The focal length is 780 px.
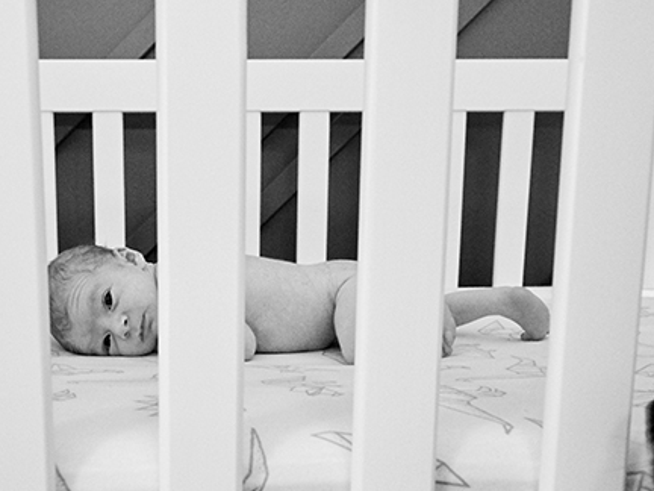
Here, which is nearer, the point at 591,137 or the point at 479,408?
the point at 591,137

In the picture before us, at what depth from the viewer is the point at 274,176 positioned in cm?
165

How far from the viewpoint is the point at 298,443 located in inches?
21.0

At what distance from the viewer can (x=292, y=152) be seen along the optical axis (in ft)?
5.44

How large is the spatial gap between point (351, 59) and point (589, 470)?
1.22 m

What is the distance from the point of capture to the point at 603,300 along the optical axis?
0.47 meters

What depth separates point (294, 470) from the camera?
510 mm

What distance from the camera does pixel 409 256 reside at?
0.46 m

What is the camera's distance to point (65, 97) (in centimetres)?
138

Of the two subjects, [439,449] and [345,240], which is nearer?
[439,449]

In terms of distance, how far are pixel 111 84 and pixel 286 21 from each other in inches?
17.5

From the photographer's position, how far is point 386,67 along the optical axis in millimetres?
449

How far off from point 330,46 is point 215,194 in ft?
4.17

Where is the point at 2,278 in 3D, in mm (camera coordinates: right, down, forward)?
(-187, 19, 435)

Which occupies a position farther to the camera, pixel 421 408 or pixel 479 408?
pixel 479 408

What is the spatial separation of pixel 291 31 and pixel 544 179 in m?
0.63

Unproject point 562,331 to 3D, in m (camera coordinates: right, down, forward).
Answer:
(0.14, 0.05, 0.47)

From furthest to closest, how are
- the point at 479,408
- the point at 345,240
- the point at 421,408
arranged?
the point at 345,240 > the point at 479,408 > the point at 421,408

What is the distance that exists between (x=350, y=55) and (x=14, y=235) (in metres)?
1.33

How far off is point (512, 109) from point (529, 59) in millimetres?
197

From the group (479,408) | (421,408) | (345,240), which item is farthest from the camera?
(345,240)

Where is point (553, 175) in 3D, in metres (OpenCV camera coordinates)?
(0.49, -0.15, 1.77)

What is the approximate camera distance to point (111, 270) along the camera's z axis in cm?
96
